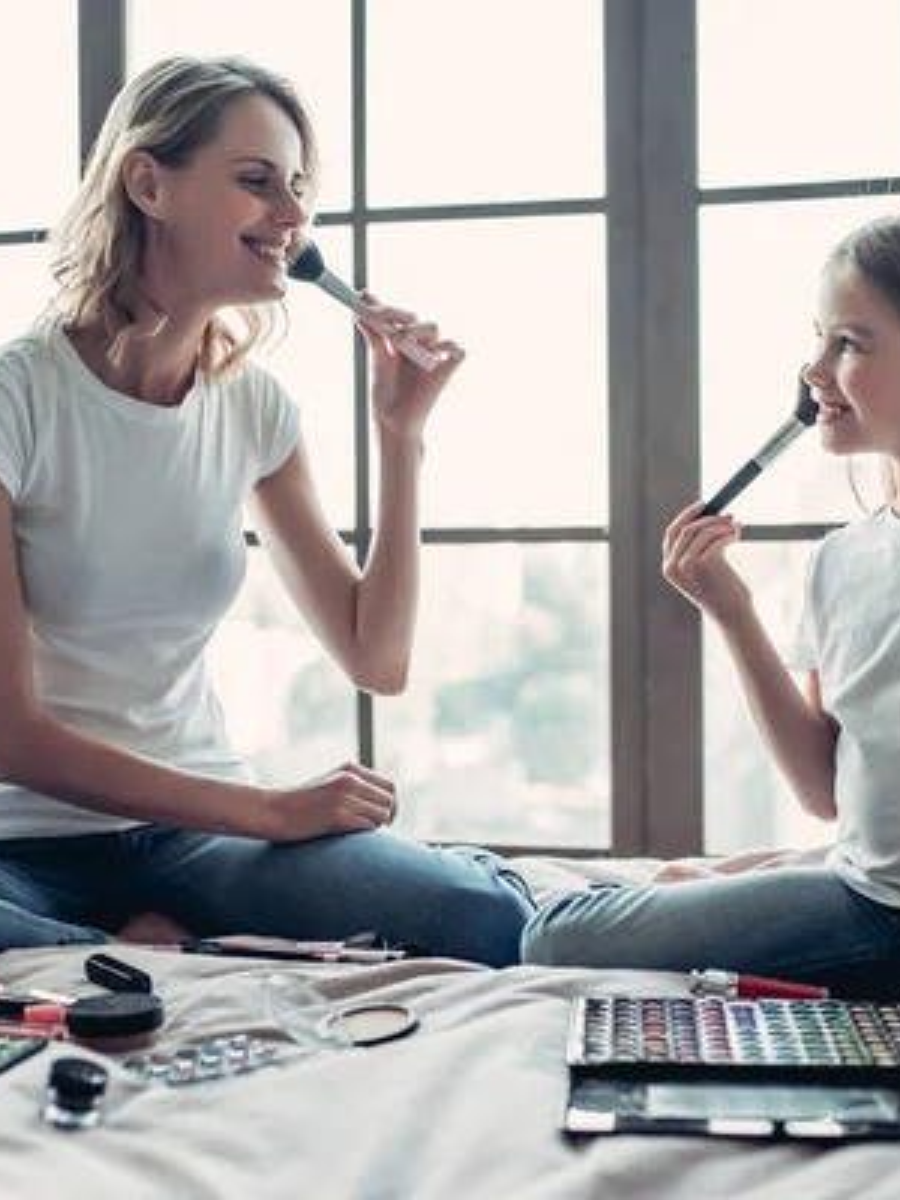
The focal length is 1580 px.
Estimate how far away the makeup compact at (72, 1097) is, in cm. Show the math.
Opposite edges: (74, 1056), (74, 1130)
Actual span ≈ 4.0 cm
Apparent span = 1130 − 1056 = 74 px
Distance = focal length × actual span ÷ apparent span = 1580 × 4.0 ÷ 74 = 85.4 cm
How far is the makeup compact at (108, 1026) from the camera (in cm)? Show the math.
Opposite edges: (63, 1024), (165, 1020)
Actual span ≈ 6.3 cm
Apparent span = √((165 − 63)² + (1024 − 1020)²) = 102 px
Distance = focal length × actual span ÷ apparent span = 1580 × 6.3 ÷ 102 = 97.6 cm
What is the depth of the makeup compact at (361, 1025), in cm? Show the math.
Opposite edges: (317, 1033), (418, 1017)
Actual span ≈ 6.5 cm
Apparent span = √((418 − 317)² + (1033 − 1017)²) = 102 px
Distance = focal length × actual span ÷ apparent span = 1580 × 6.5 ÷ 102 = 100.7 cm
